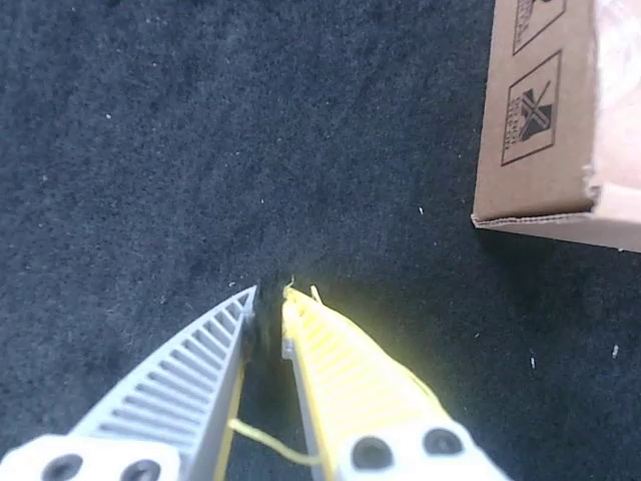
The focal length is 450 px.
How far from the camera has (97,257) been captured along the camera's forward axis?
13.2 centimetres

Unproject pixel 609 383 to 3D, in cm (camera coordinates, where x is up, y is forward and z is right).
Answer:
(-4.6, 14.4, 9.5)

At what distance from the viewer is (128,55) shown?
136 millimetres

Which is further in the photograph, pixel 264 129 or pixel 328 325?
pixel 264 129

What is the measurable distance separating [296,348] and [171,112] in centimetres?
7.9

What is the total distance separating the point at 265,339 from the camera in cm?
13.1

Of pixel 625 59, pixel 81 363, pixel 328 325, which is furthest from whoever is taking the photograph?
pixel 625 59

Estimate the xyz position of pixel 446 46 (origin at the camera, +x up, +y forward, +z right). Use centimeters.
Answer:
(6.0, 14.6, 4.4)

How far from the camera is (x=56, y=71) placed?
13.4cm

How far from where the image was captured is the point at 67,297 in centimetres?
13.0

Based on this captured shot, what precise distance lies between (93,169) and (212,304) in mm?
52

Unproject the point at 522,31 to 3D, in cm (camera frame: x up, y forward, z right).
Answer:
(5.7, 12.7, 5.9)

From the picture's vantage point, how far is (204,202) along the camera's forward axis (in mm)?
136

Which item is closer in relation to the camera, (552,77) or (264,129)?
(552,77)

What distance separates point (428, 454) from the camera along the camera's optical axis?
7.2 centimetres

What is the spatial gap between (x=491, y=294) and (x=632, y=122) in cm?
7.8

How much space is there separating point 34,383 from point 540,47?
16.3 centimetres

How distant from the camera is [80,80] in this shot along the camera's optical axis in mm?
134

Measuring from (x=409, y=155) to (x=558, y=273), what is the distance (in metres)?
0.060

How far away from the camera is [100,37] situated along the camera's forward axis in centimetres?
13.6

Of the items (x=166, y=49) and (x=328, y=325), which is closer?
(x=328, y=325)

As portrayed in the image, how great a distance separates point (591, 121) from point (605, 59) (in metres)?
0.014

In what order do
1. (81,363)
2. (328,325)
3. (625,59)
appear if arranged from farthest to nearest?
(625,59) → (81,363) → (328,325)
